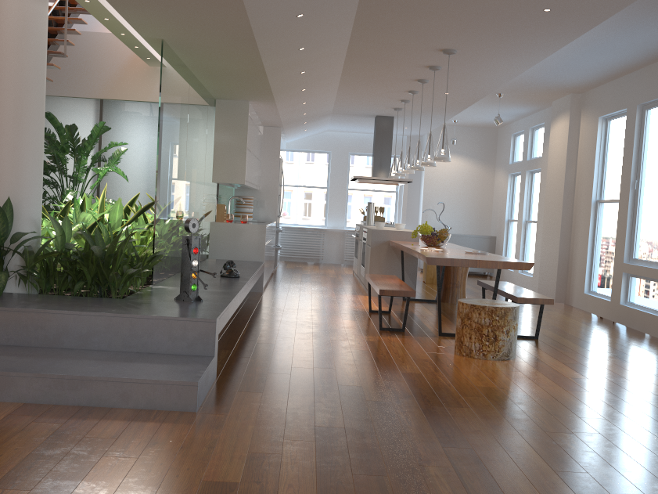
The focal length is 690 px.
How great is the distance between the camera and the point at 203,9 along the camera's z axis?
14.5ft

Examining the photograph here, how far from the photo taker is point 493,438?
3322 mm

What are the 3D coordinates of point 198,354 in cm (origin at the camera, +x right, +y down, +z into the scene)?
(-76, 62, 402)

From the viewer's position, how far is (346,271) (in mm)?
11958

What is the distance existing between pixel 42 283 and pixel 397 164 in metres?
5.57

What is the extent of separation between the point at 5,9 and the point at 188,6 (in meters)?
1.23

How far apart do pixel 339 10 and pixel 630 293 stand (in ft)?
14.9

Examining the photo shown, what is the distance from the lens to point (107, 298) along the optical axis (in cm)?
456

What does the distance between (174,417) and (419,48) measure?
4.19 metres

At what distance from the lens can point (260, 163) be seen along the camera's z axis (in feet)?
34.9

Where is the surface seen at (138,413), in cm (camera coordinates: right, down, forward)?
(-93, 81, 335)

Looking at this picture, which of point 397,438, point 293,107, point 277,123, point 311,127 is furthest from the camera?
point 311,127

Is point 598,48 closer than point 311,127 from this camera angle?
Yes

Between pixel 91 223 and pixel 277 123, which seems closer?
pixel 91 223

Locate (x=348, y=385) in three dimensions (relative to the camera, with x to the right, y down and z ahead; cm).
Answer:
(12, 83, 415)

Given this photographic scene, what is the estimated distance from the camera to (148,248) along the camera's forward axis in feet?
19.0

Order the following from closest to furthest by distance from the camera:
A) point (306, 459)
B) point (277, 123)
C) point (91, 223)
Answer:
point (306, 459)
point (91, 223)
point (277, 123)

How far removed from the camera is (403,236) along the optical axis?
859 centimetres

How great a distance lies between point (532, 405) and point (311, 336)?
2.16 meters

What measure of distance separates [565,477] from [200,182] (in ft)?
17.8

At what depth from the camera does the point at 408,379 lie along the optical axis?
14.4ft

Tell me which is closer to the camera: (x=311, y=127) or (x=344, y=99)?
(x=344, y=99)

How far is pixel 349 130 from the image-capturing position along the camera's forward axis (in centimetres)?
1289
